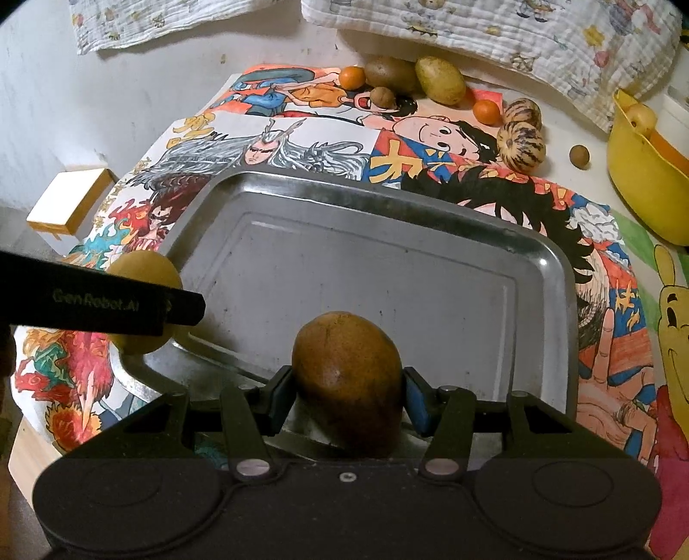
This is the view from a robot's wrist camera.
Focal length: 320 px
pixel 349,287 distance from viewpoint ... 214 millimetres
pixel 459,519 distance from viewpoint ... 41 millimetres
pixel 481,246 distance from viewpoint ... 227 millimetres
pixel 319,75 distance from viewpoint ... 372 millimetres
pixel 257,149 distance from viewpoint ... 287 millimetres
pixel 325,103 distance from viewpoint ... 327 millimetres
